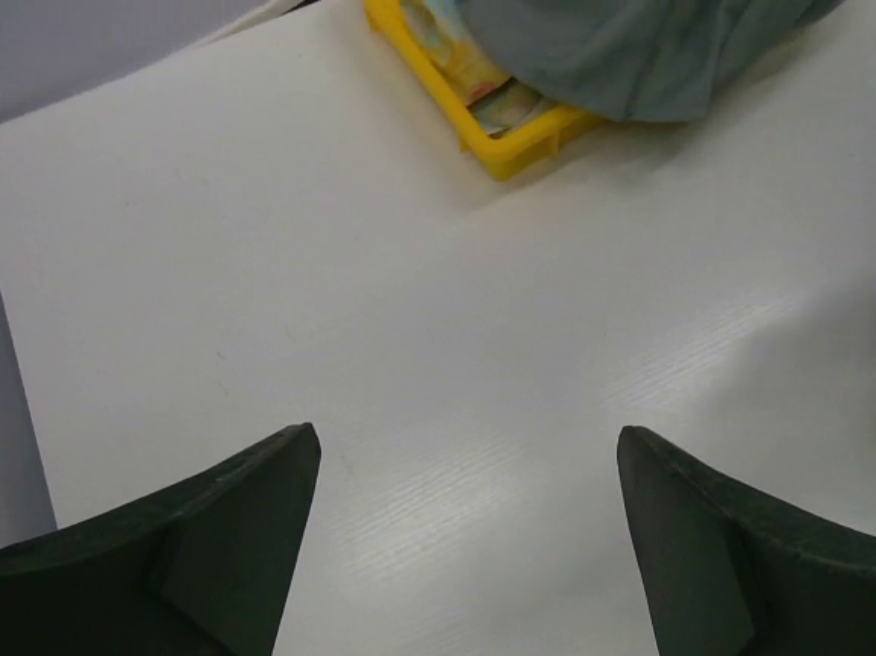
The grey cloth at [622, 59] sideways from the fingers: how far?
=> 0.100 metres right.
The yellow tray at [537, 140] sideways from the fingers: how far?
=> 0.043 metres right.
Along the gripper's pointing direction, would the yellow tray lie beyond a 0.6 metres advance?
=> Nope.
Depth reading at the grey cloth?
=> 0.414 metres.
